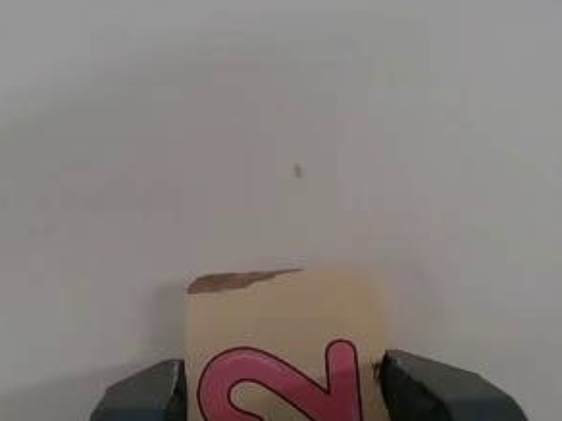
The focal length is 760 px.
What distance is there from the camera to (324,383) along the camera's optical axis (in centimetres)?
9.5

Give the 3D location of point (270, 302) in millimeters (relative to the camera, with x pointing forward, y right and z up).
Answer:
(101, -1, -12)

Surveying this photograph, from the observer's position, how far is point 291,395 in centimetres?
9.4

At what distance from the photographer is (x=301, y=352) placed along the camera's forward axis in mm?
97

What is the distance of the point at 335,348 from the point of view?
98mm

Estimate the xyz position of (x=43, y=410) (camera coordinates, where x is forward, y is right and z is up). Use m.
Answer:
(0.103, -0.034, -0.028)

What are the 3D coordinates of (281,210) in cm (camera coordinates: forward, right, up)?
(12.6, 0.0, 0.0)

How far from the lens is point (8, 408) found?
0.103m

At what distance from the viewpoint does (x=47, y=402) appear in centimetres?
10.4

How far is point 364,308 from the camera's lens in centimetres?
10.1

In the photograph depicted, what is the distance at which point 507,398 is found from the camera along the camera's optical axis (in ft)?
0.258

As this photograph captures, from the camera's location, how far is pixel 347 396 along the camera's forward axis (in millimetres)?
94
